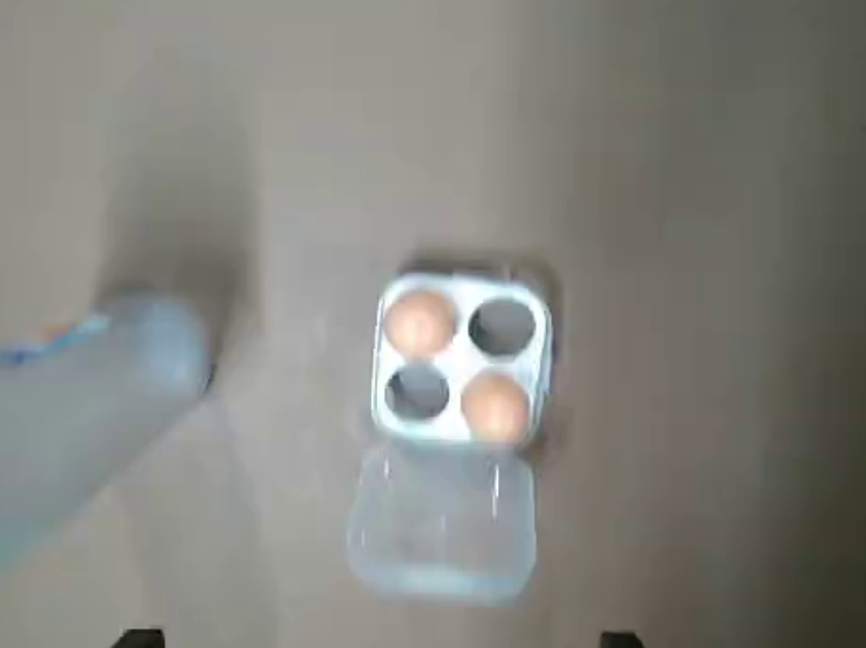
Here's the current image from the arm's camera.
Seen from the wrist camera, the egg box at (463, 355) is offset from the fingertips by 2.6 cm to the right.
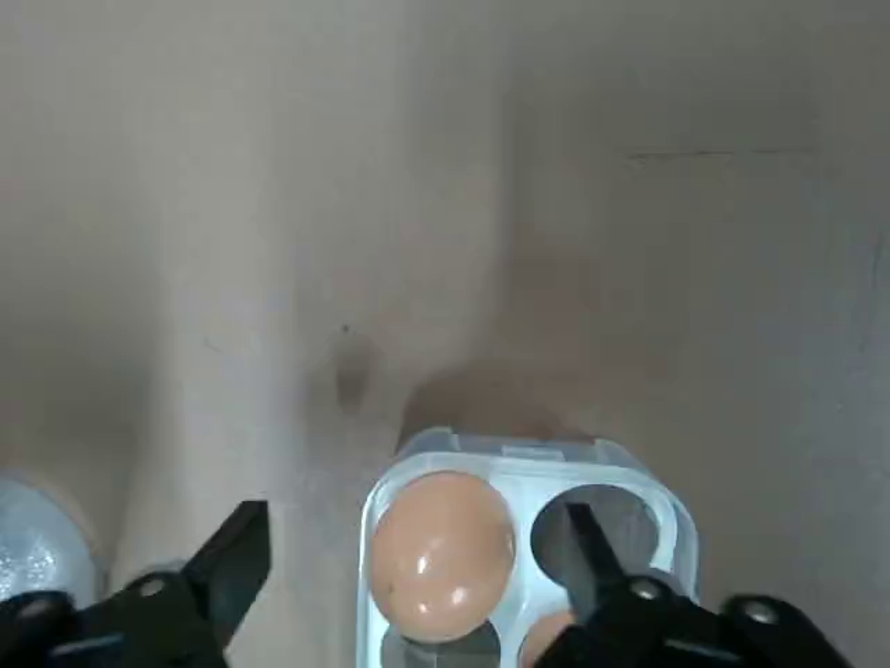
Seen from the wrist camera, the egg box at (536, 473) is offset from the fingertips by 3.6 cm to the right.
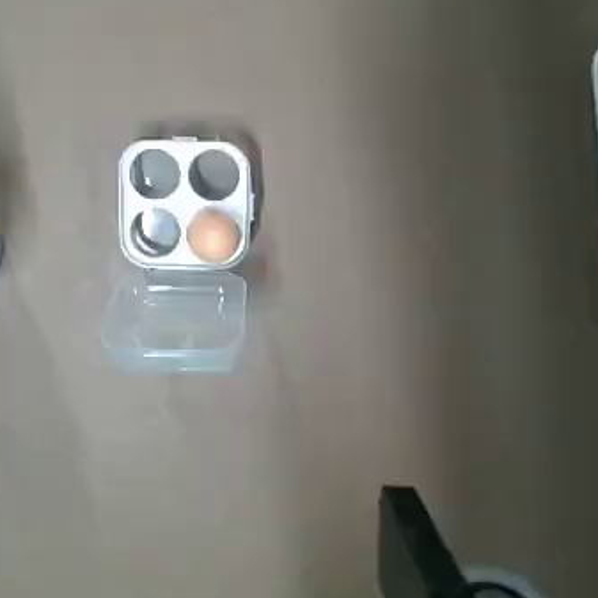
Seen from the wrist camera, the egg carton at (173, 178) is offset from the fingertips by 3.5 cm to the left.
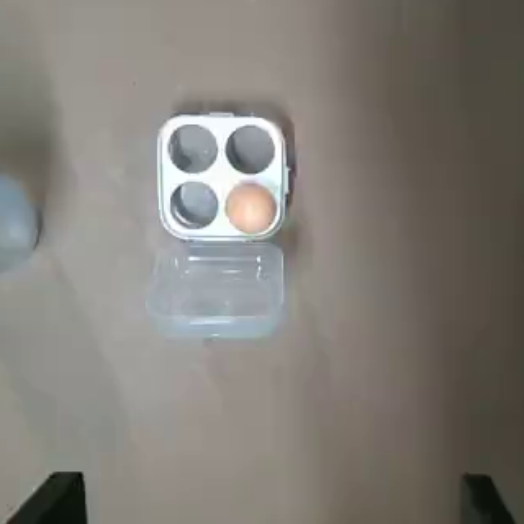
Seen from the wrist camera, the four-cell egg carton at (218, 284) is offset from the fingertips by 7.2 cm to the left.
